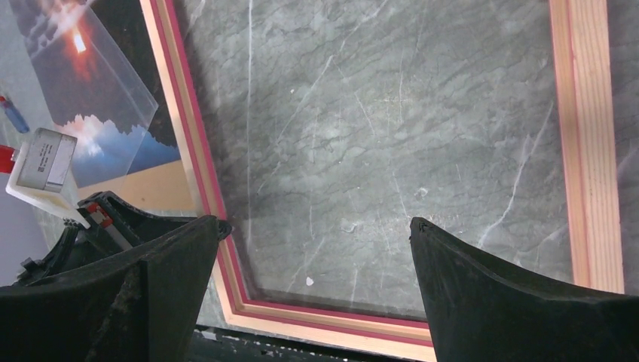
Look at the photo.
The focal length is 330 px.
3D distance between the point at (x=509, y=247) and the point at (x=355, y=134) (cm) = 13.6
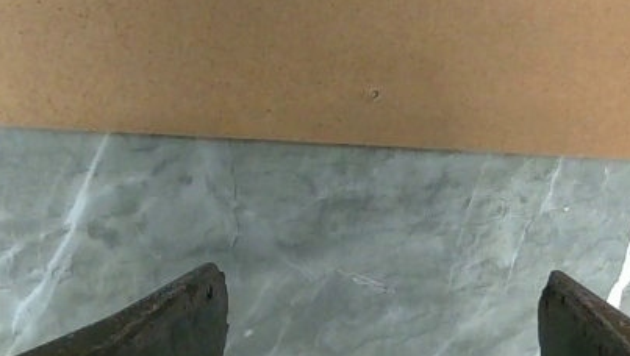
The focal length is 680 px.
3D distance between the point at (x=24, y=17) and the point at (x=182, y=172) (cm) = 5.0
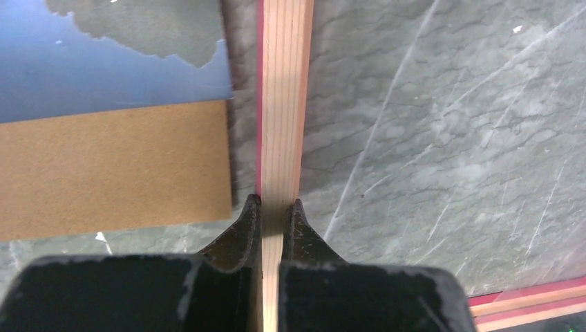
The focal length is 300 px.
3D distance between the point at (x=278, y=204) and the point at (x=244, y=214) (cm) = 2.1
